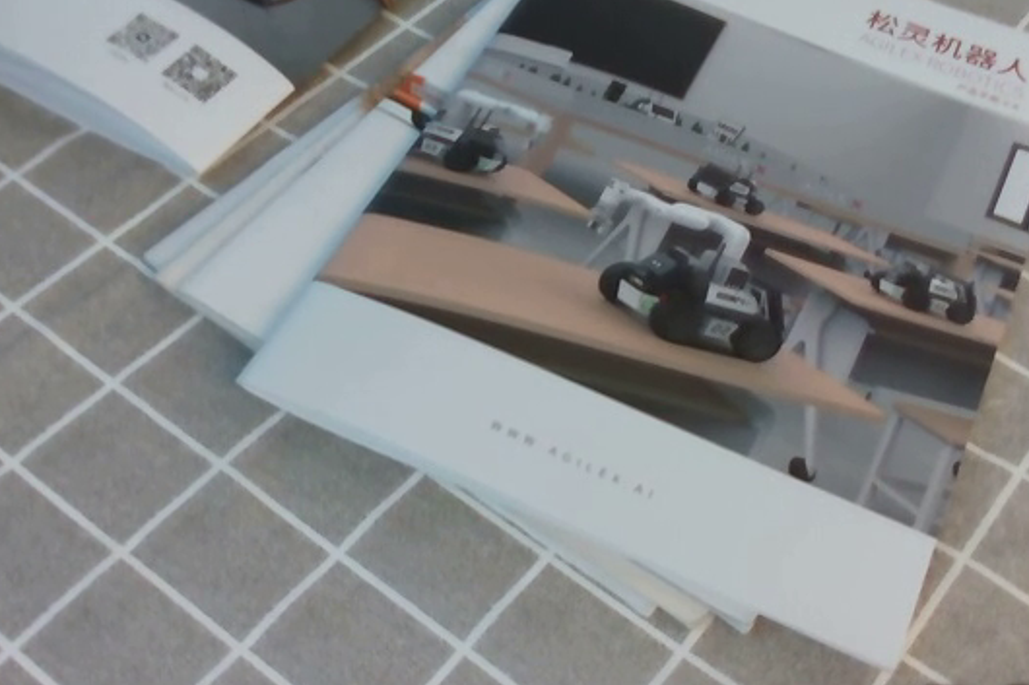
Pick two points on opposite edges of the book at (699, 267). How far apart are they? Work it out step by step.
True size ~ 23.5 cm
Opposite edges: (331, 147), (990, 362)
Size in pixels = sqrt((990 - 331)**2 + (362 - 147)**2) = 693 px
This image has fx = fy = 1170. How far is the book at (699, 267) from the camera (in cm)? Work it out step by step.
Distance = focal length * true size / size in pixels = 1170 * 23.5 / 693 = 39.7 cm
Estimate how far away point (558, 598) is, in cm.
34.1
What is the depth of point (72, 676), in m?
0.321
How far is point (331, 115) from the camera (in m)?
0.432
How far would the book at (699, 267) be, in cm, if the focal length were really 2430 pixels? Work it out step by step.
Distance = focal length * true size / size in pixels = 2430 * 23.5 / 693 = 82.4 cm
